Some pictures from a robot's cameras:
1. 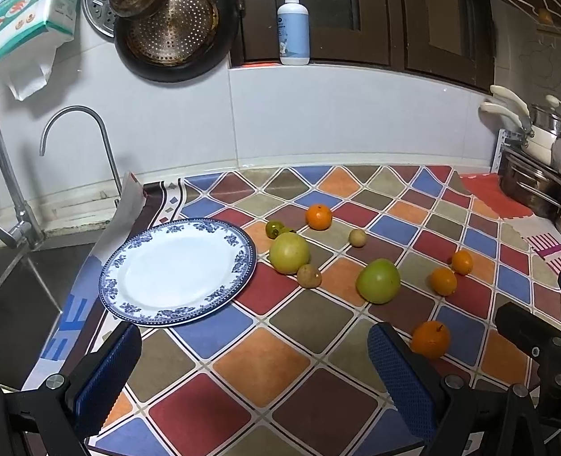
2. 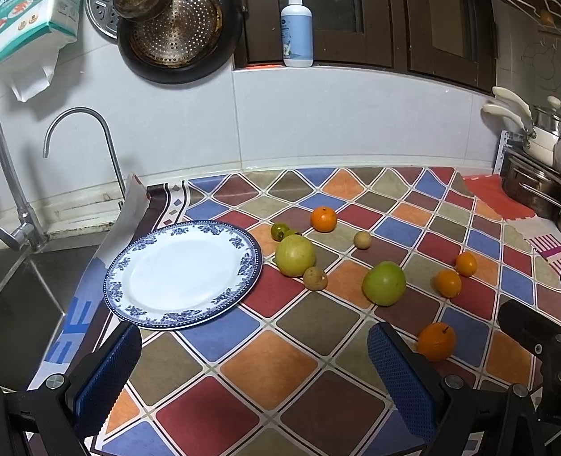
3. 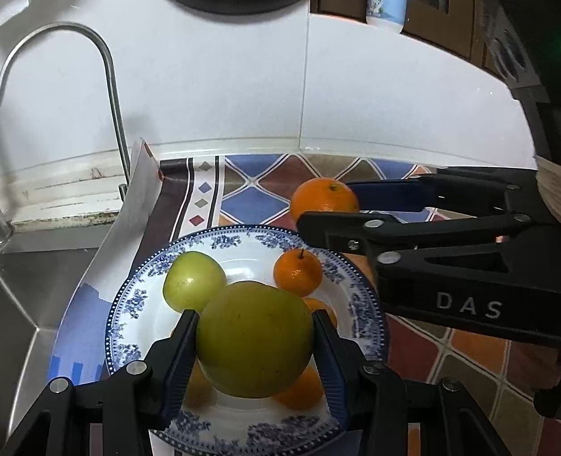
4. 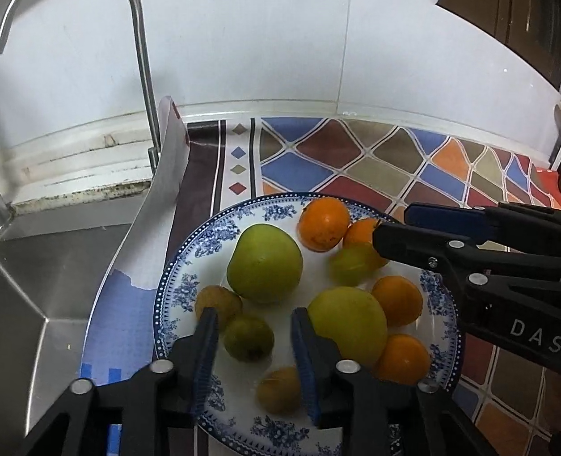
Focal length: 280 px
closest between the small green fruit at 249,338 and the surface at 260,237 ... small green fruit at 249,338
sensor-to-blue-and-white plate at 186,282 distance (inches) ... 7.0
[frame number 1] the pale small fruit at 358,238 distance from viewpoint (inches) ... 14.9
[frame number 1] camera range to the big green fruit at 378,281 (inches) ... 10.9
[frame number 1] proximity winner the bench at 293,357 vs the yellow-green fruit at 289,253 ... bench
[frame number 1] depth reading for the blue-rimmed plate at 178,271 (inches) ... 13.6
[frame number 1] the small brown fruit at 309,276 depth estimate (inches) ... 12.2
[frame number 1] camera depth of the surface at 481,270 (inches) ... 13.1
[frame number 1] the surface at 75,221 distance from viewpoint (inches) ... 19.5
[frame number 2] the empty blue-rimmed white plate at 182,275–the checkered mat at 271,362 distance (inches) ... 6.8
